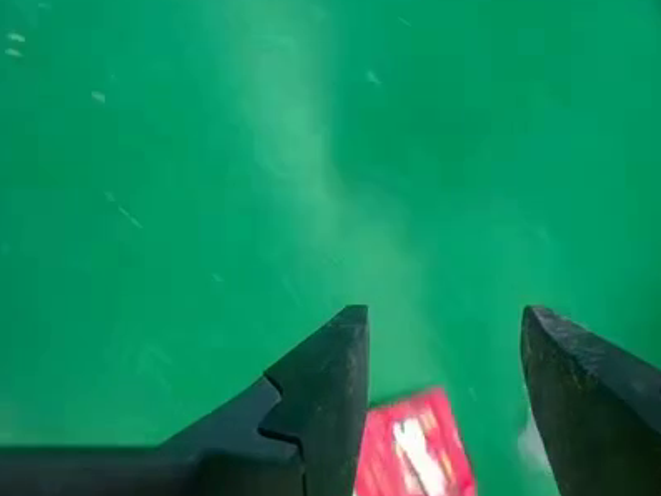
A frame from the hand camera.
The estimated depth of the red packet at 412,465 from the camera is 30.7 cm.
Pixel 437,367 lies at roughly 29.5 cm from the camera.
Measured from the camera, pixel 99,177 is 29.0 cm away.
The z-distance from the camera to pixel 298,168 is 27.4 cm.
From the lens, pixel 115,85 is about 27.5 cm away.
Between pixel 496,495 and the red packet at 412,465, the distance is 5.8 cm.
